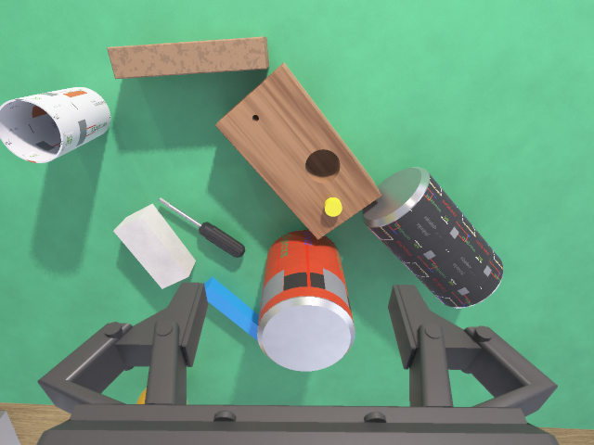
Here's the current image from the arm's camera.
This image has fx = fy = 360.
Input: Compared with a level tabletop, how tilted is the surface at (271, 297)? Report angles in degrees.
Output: 90 deg.
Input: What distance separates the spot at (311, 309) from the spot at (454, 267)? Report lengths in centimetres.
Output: 12.6 cm.
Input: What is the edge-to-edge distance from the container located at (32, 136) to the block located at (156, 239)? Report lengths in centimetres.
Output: 7.1 cm.
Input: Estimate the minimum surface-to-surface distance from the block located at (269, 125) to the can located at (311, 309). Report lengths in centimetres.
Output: 0.9 cm.
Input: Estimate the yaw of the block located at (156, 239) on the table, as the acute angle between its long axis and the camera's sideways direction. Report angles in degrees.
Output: 63 deg.
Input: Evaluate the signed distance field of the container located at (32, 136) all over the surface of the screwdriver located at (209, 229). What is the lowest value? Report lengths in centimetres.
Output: 6.9 cm.
